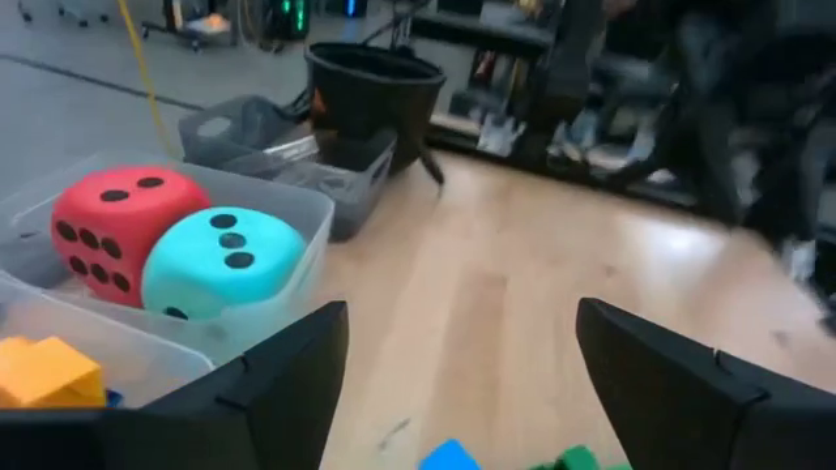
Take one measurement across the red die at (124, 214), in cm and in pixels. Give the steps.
True size ≈ 9.4 cm
Endpoints: (81, 277), (157, 167)
Apparent size = √((157 - 81)² + (277 - 167)²) = 134 px
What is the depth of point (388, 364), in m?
0.32
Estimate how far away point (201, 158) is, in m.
0.40
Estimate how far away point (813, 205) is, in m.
0.25
